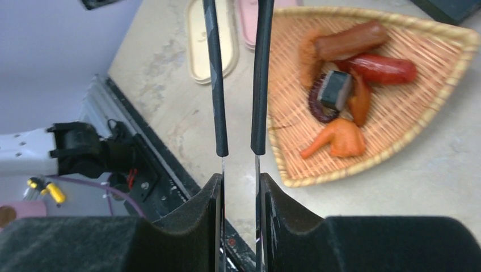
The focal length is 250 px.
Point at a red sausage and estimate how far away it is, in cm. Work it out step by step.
Pixel: (383, 70)
Edges: (372, 82), (376, 55)
Apparent size = √((376 - 372)² + (82 - 55)²) = 27 px
Real size ≈ 2.9 cm
Distance = focal length × real size / apparent size = 250 × 2.9 / 27 = 26.9 cm
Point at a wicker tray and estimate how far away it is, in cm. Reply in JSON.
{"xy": [439, 45], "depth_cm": 23.7}
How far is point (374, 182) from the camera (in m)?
0.28
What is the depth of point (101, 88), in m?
0.64
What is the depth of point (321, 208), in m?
0.31
